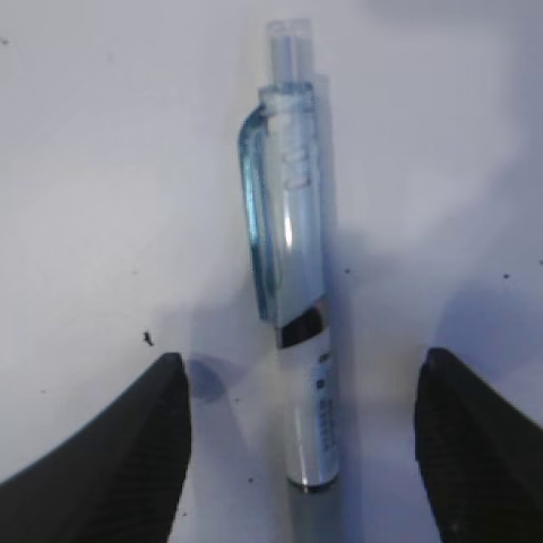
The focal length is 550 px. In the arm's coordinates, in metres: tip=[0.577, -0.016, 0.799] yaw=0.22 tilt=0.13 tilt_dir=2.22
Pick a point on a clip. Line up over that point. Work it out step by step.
Clip: at (258, 249)
Going straight down, the gripper lands at: (299, 366)
Error right in the picture ≈ -0.009 m
Error up in the picture ≈ 0.026 m
Picture right, in the arm's axes = (cos(yaw), sin(yaw)) = (cos(0.22), sin(0.22)) = (0.976, 0.218)
Picture up, in the arm's axes = (-sin(yaw), cos(yaw)) = (-0.218, 0.976)
Move = error right * picture right + error up * picture up = -0.009 * (0.976, 0.218) + 0.026 * (-0.218, 0.976) = (-0.014, 0.023) m
New position = tip + move = (0.577, -0.016) + (-0.014, 0.023) = (0.563, 0.007) m
Length of the move = sqrt((-0.014)^2 + 0.023^2) = 0.027 m
Lined up already (within 0.02 m)? 0.027 >= 0.02, so no
